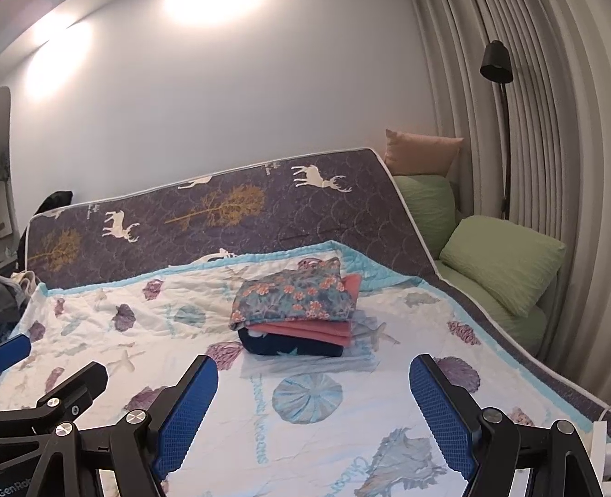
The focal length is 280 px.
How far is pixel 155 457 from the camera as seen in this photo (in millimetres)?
60

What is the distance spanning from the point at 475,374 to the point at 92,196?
1.837 meters

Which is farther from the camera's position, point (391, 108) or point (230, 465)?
point (391, 108)

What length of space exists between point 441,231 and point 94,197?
6.030 feet

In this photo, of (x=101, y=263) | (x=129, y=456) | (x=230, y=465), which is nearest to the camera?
(x=129, y=456)

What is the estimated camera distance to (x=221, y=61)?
48.70 inches

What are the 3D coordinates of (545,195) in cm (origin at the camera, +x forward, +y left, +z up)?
(77.5, -89.2, 23.6)

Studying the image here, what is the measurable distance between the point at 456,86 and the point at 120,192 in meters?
1.844

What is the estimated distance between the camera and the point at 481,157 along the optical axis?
110.8 cm

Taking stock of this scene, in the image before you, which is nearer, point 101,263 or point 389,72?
point 101,263

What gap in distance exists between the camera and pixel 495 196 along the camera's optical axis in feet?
3.580

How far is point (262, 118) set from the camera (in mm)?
1339

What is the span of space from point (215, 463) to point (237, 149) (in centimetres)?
135.1

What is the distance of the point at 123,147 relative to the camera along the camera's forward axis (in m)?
1.253

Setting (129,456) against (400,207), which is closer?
(129,456)

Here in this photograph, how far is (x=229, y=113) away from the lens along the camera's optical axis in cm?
131.4

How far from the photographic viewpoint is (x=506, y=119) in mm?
906

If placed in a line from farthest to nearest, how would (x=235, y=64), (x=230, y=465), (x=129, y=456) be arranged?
1. (x=235, y=64)
2. (x=230, y=465)
3. (x=129, y=456)

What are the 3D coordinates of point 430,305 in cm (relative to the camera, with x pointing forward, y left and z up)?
(74.2, -35.5, -15.6)

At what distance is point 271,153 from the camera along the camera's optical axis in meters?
1.384

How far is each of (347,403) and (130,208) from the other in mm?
1325

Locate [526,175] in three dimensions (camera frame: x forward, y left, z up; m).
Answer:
(0.849, -0.862, 0.321)

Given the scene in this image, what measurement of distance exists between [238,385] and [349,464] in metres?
0.235
